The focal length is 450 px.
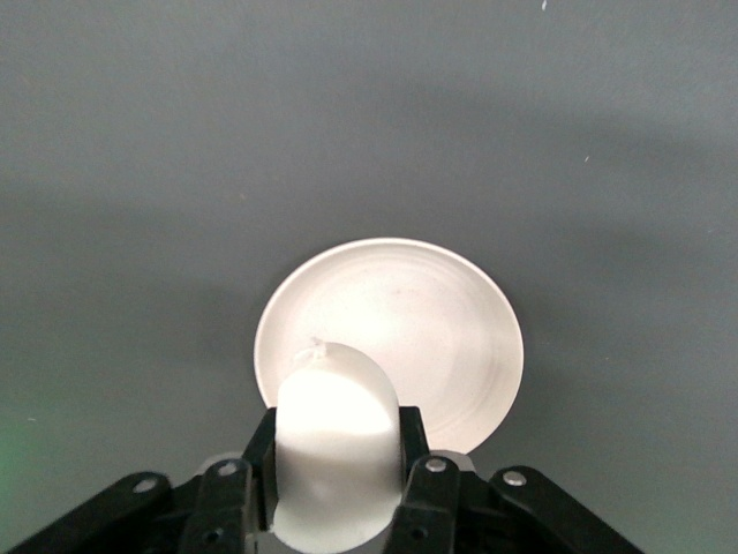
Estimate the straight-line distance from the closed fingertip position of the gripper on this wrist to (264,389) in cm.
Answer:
18.8

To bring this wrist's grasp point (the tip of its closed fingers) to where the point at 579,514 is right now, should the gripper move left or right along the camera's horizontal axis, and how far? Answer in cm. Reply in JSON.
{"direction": "right", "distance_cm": 5.5}

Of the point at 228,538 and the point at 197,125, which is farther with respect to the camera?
the point at 197,125

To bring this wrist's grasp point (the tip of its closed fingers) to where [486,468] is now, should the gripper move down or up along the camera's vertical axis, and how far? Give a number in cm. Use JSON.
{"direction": "down", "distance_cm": 10.2}

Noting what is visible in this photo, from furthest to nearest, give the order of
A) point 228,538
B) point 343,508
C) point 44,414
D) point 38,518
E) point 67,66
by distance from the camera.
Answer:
point 38,518
point 44,414
point 67,66
point 343,508
point 228,538

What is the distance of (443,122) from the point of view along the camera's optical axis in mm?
300

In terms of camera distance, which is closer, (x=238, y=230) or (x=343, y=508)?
(x=343, y=508)

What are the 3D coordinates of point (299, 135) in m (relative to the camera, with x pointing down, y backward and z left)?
(-0.100, -0.305, 0.050)

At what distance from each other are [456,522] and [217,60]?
30.3 cm

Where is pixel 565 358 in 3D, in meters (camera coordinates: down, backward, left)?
(0.061, -0.356, -0.154)

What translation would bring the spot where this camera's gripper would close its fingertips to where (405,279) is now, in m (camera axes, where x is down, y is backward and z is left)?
(-0.064, -0.169, -0.035)

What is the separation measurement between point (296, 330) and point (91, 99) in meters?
0.213

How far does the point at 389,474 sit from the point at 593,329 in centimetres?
26.9

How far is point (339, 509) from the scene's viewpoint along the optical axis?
137 mm

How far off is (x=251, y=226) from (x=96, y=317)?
0.502ft

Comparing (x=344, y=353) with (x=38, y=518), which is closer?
(x=344, y=353)

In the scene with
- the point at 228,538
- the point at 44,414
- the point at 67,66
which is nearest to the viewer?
the point at 228,538

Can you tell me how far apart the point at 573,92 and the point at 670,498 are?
0.362 meters

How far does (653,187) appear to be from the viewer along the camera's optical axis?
12.17 inches

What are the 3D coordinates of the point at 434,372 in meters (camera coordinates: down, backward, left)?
(0.072, -0.359, -0.049)

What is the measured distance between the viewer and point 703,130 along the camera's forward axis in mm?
296

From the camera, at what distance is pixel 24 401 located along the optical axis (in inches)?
15.12

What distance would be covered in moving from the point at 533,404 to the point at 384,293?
6.26 inches

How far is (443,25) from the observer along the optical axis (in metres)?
0.281

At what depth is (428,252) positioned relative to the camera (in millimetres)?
308

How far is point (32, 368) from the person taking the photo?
37.3 centimetres

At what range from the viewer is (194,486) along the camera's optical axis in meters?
0.116
